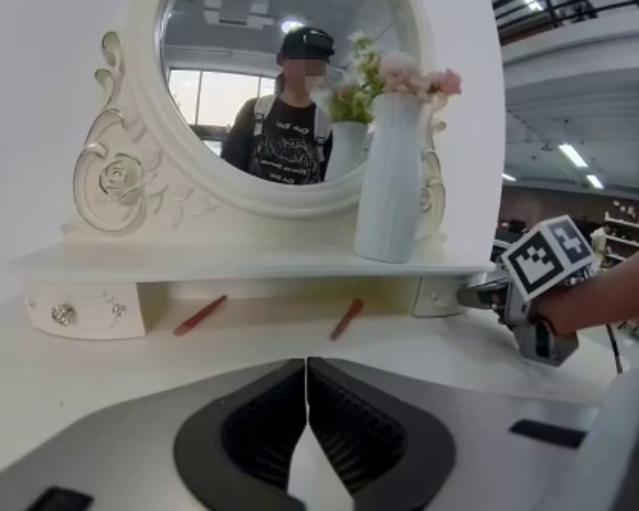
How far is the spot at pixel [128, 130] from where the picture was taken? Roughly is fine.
Roughly 24 centimeters from the viewpoint.

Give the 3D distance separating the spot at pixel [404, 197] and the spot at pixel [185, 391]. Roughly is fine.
The distance is about 31 centimeters.

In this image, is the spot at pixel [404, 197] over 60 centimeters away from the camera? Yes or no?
No.

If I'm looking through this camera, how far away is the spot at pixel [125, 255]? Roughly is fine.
Depth: 23 centimeters.

